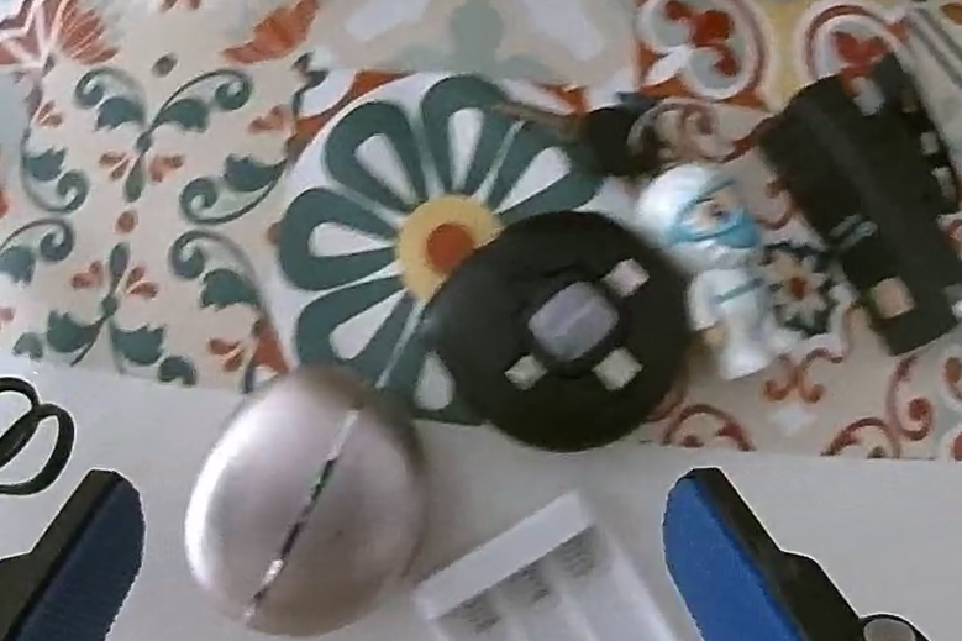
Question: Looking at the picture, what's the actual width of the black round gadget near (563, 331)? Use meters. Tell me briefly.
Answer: My estimate is 0.052 m.

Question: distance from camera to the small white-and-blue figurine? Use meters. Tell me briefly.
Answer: Somewhere near 0.161 m.

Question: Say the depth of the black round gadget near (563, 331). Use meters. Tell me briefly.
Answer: 0.157 m.

